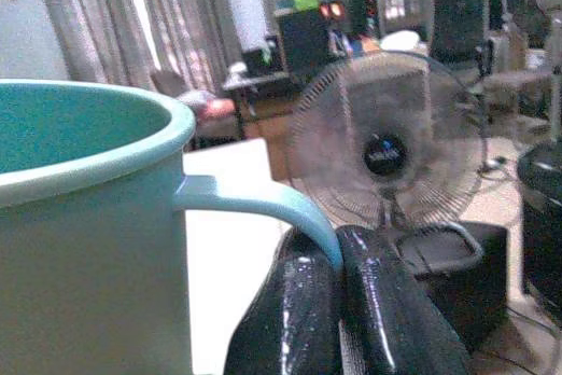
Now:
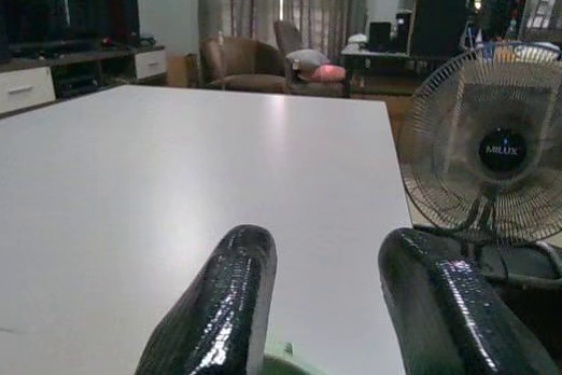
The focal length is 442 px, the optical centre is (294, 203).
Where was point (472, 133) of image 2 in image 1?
[353, 145]
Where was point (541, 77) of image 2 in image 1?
[397, 77]
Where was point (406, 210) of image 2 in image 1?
hidden
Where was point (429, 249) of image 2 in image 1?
on the gripper
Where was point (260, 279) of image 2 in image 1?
on the gripper
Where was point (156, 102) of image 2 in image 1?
hidden
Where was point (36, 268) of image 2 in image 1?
out of view
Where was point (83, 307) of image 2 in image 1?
out of view
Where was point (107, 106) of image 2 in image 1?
out of view
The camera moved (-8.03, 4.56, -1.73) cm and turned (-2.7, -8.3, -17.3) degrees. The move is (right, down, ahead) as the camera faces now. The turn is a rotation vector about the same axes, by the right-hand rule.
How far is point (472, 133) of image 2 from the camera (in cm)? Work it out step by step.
Match in image 1: (353, 145)
Lens distortion: small
Corrected for the turn = (353, 145) rotated by (2.7, 8.3, 17.3) degrees = (438, 153)
Disparity in x = 438 - 472 = -34 px
Pixels from centre = 438 - 294 = 144 px
Depth = (focal length * move right - pixels from centre * move ahead) / disparity = (442 * (-8.03) - 144 * (-1.73)) / (-34) = (-3549.26 - (-249.12)) / (-34) = -3300.14 / (-34) = 97.1 cm
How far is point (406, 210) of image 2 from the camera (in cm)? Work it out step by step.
Match in image 1: hidden, so can't triangulate
Depth ≈ 48.1 cm
